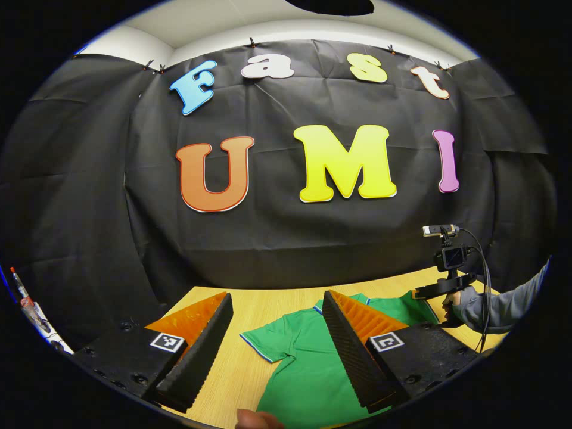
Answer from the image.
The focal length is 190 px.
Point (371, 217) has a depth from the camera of 64.1 centimetres.
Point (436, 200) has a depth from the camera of 62.8 centimetres.
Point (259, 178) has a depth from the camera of 66.3 centimetres.
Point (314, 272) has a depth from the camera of 65.7 centimetres.
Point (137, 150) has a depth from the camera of 59.1 centimetres.
